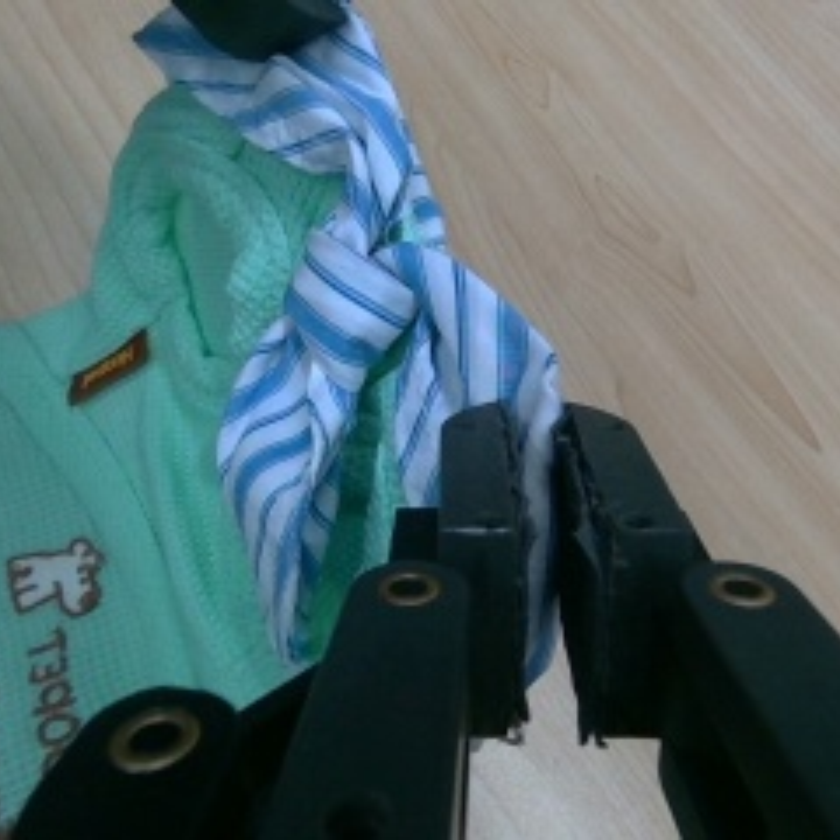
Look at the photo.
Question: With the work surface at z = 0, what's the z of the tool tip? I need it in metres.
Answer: 0.120 m.

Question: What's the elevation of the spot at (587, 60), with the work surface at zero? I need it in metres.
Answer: 0.000 m.

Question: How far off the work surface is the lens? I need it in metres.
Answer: 0.222 m.

